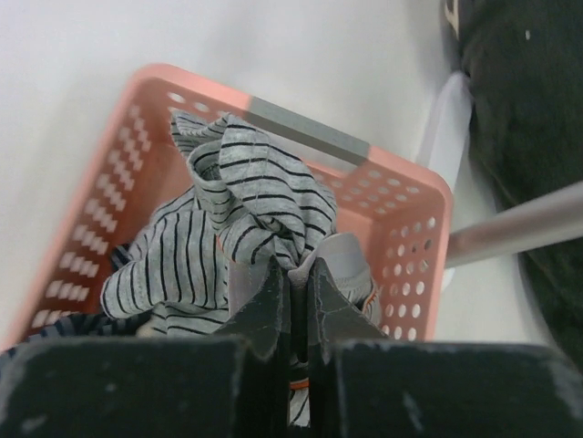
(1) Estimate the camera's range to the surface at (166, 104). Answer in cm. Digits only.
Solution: 24.1
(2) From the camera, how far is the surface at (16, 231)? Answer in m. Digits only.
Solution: 0.261
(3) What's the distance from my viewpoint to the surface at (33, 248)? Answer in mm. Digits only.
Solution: 261
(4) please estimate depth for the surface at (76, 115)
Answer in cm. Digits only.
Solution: 28.7
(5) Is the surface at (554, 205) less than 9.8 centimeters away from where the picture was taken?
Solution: No.
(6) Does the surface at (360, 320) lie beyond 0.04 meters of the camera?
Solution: Yes.
